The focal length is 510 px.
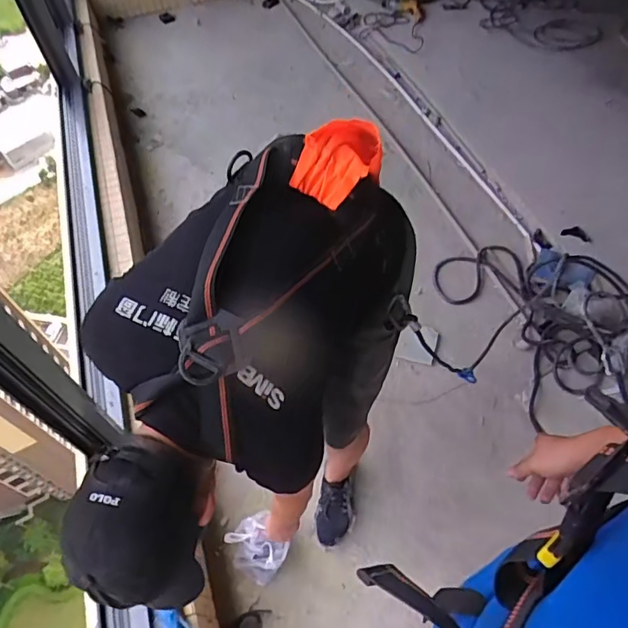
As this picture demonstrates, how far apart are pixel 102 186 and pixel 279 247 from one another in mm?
1448

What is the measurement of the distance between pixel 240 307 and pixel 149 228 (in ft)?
4.128

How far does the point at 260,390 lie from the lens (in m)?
0.727

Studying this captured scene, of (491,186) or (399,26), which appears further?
(399,26)

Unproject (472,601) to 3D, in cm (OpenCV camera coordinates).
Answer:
(15.4, 27.9, 49.1)

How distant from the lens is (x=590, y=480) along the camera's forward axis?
0.929ft

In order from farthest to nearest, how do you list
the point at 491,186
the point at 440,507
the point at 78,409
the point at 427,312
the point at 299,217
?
the point at 491,186 > the point at 427,312 > the point at 440,507 > the point at 78,409 > the point at 299,217

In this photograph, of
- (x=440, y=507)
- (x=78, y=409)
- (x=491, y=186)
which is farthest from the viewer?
(x=491, y=186)

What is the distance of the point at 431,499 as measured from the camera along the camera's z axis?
1404 millimetres

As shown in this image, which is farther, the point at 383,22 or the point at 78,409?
the point at 383,22

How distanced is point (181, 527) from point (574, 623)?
0.504m

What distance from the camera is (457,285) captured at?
174.1 centimetres

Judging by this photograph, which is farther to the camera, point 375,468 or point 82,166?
point 82,166

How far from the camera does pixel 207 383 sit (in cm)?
68.6

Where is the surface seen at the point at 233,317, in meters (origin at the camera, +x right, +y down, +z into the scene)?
(-0.112, 0.005, 0.702)

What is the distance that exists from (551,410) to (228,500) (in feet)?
3.210

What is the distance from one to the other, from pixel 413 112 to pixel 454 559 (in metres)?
1.622

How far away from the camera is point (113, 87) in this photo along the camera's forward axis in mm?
2475

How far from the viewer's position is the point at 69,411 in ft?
3.859

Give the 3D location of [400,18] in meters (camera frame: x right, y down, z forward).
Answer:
(0.372, -1.271, 2.173)

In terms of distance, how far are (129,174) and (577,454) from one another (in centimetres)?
196.9

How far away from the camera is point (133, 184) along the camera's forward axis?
2.081 metres

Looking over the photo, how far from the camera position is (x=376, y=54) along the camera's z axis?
218.0cm
